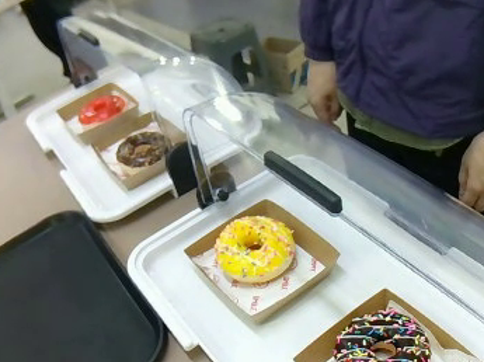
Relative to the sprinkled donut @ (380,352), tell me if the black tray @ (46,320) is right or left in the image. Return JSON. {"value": "left"}
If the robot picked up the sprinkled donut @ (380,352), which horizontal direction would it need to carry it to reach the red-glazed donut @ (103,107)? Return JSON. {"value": "left"}
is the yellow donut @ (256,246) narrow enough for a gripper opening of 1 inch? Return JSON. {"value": false}
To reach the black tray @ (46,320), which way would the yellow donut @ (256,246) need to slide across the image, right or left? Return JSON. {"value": "left"}
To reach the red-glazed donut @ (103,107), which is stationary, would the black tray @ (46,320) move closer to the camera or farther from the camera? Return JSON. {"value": "farther"}
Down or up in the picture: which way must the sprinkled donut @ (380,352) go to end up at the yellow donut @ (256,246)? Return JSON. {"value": "up"}
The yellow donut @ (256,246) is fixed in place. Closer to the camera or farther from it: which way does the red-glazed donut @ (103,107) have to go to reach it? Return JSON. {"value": "closer"}
